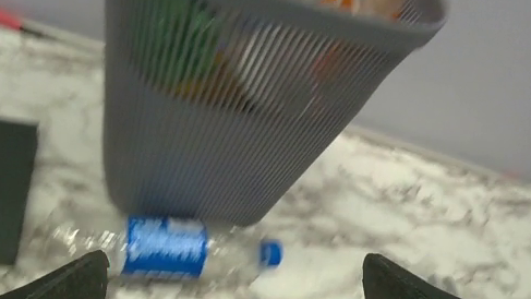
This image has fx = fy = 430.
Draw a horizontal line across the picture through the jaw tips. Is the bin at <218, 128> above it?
Yes.
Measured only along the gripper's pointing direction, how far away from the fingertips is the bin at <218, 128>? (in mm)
Roughly 185 mm.
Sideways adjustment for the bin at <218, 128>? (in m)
About 0.021 m to the left, I think.
